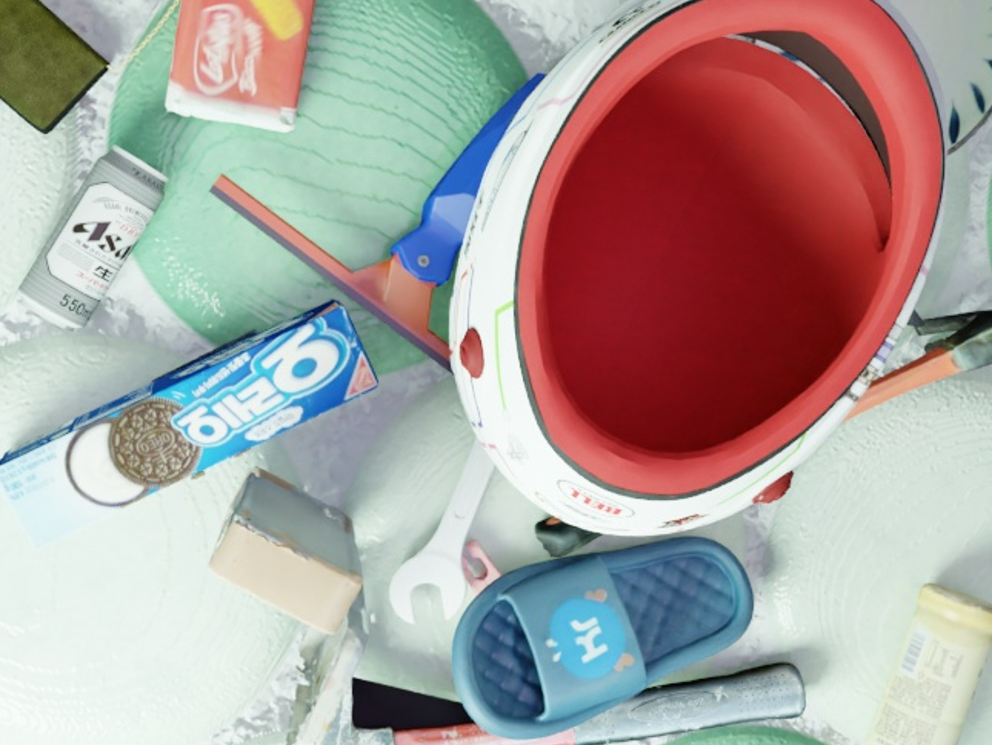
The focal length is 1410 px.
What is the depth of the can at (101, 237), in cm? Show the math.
Edges: (140, 160), (47, 317)
Real span across the line of sight ≈ 10.8 cm
Apparent span = √((140 - 47)² + (317 - 160)²) = 182 px
Depth = focal length · real span / apparent span = 1410 · 10.8 / 182 = 83.7 cm
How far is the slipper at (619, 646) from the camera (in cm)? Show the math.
Edges: (454, 680), (749, 581)
Real span across the line of sight ≈ 19.4 cm
Apparent span = √((749 - 454)² + (680 - 581)²) = 311 px
Depth = focal length · real span / apparent span = 1410 · 19.4 / 311 = 88.0 cm
